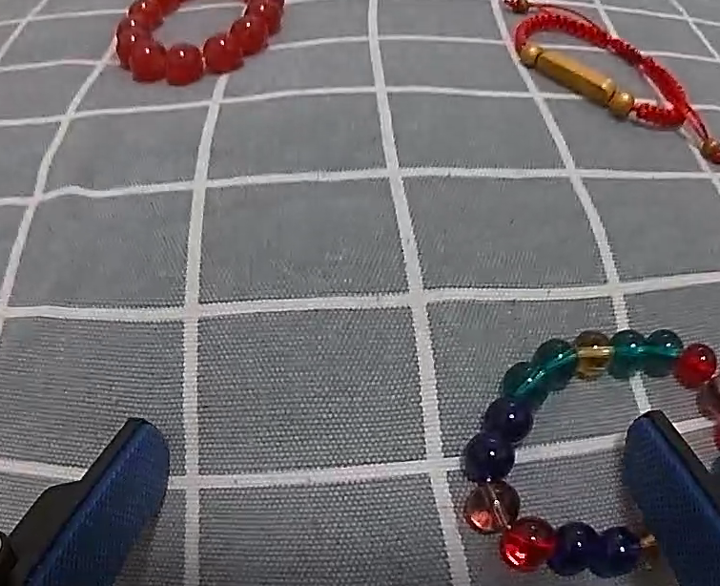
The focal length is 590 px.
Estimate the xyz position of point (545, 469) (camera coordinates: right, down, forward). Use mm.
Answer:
(37, 36, 110)

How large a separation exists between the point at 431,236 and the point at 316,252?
28 mm

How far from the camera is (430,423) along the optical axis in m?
0.11

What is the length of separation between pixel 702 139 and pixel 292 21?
150mm

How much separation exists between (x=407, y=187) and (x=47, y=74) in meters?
0.14

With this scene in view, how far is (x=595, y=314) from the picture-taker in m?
0.13

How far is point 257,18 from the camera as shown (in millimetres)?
189

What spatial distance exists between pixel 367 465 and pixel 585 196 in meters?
0.09

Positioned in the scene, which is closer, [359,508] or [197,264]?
[359,508]

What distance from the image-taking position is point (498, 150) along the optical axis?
0.16 meters

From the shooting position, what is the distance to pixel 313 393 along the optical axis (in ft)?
0.38

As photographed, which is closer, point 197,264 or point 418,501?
point 418,501

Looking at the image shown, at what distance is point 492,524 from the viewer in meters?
0.10

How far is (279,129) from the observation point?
15.9cm

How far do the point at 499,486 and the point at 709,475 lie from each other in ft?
0.13

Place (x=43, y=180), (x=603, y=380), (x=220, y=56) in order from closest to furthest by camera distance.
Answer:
(x=603, y=380) → (x=43, y=180) → (x=220, y=56)

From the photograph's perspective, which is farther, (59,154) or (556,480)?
(59,154)

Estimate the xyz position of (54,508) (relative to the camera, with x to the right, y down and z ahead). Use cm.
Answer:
(-4.8, 3.4, 7.8)

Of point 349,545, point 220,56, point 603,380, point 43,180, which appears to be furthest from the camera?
point 220,56

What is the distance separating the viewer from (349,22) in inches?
7.85

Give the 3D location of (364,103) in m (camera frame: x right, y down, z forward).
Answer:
(0.001, -0.056, 0.167)

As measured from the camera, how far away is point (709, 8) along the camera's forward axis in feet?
0.78

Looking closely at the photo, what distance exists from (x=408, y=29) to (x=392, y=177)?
8.1 centimetres
